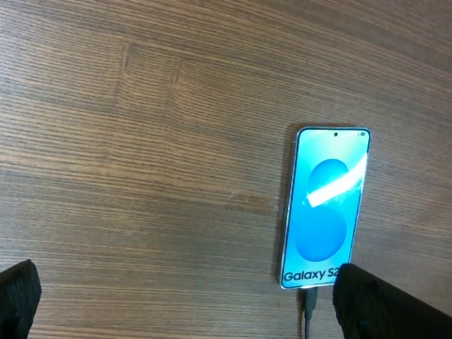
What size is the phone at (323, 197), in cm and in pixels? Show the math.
Actual size ≈ 14.4 cm
Edges: (310, 286), (335, 127)
Apparent size = √((335 - 310)² + (286 - 127)²) = 161 px
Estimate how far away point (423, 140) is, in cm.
28.1
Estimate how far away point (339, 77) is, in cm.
24.8
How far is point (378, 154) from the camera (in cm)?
27.3
